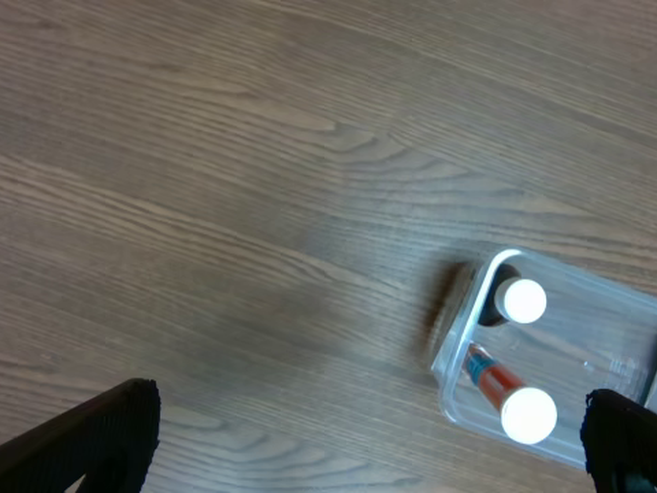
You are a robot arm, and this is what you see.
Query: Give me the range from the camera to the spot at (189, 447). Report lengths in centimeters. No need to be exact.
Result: Its depth is about 40 centimeters.
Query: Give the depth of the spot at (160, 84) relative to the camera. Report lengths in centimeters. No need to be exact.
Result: Roughly 41 centimeters.
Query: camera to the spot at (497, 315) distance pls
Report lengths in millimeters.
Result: Approximately 321 millimeters.
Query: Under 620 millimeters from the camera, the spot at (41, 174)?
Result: yes
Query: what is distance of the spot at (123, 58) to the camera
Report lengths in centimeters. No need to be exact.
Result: The depth is 41 centimeters.
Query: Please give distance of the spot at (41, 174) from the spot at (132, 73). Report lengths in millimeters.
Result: About 117 millimeters, straight-line.
